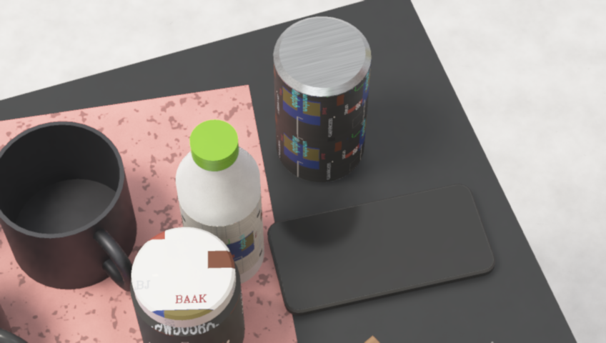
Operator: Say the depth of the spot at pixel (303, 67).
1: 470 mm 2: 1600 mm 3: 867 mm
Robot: 3: 867 mm
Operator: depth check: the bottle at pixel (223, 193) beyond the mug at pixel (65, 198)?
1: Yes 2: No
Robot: 2: No
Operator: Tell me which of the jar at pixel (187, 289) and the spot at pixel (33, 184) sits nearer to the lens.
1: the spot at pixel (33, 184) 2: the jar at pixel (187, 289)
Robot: 2: the jar at pixel (187, 289)
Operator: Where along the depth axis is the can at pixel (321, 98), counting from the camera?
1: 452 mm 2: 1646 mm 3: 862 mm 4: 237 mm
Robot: 3: 862 mm
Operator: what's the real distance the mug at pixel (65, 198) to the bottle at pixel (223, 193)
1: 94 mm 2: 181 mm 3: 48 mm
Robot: 2: 181 mm
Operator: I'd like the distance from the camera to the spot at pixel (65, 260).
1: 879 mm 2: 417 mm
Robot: 1: 879 mm
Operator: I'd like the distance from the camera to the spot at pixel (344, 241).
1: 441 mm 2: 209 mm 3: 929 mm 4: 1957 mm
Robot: 3: 929 mm
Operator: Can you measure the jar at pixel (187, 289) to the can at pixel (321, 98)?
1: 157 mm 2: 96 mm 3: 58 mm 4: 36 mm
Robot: 1: 157 mm
